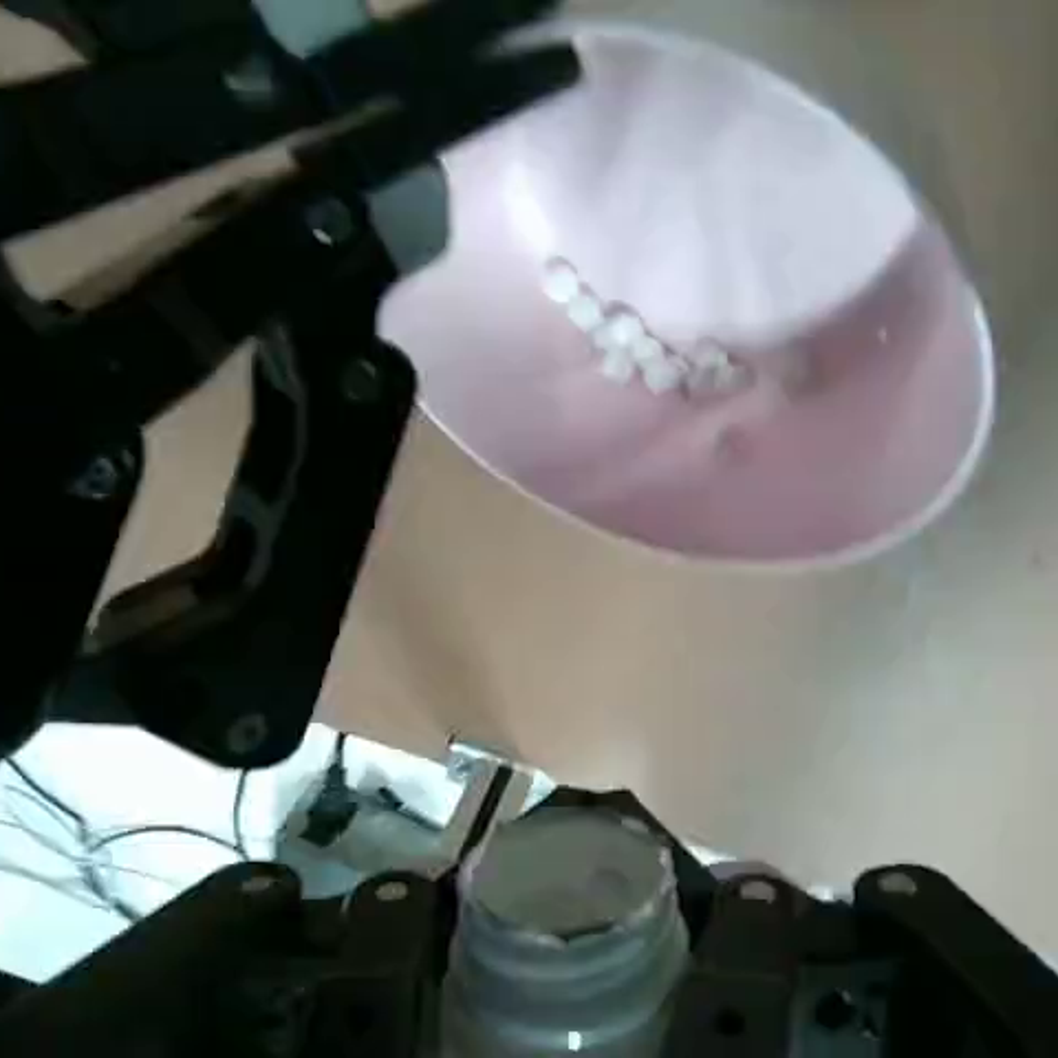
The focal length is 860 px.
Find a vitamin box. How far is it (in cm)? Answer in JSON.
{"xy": [569, 873], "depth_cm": 10.8}
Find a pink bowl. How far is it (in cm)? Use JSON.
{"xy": [706, 331], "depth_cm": 21.3}
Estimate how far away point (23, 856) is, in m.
0.841
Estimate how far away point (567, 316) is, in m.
0.215
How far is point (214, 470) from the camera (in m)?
0.484
